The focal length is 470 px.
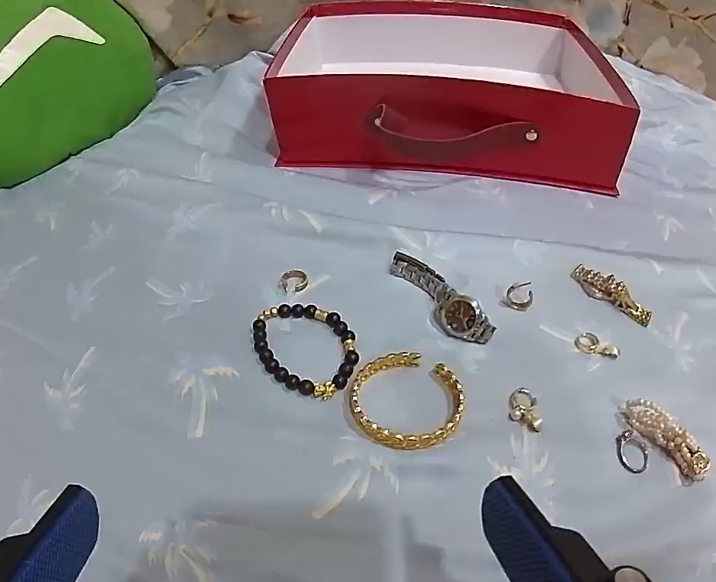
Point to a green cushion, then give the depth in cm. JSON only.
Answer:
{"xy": [27, 88], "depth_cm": 42.0}

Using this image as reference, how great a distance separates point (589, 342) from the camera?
0.270 meters

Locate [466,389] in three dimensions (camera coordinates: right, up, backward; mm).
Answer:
(60, -51, -247)

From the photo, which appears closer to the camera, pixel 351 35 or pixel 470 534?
pixel 470 534

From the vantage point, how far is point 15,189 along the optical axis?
0.446m

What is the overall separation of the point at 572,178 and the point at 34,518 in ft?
1.569

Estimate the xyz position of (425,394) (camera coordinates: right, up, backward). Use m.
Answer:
(0.037, -0.054, -0.245)

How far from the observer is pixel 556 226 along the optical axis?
1.164ft

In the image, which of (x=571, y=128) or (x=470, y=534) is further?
(x=571, y=128)

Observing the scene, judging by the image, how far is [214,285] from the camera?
1.008 feet

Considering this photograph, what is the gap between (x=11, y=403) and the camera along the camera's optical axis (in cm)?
23.4

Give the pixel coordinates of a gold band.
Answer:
[613,295]

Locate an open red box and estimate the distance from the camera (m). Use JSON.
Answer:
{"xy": [447, 130], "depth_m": 0.377}

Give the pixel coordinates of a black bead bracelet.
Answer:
[306,347]

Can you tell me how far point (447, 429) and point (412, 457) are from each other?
0.023m

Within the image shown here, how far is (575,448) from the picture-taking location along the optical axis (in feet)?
0.717

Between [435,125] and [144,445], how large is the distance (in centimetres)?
32.3

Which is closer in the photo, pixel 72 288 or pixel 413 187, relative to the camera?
pixel 72 288

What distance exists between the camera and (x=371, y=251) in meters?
0.325

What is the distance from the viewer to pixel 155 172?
0.424 meters

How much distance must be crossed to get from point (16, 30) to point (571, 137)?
2.054 feet

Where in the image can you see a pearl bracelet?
[669, 439]

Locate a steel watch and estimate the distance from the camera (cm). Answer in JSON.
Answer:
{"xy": [447, 299], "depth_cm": 27.4}
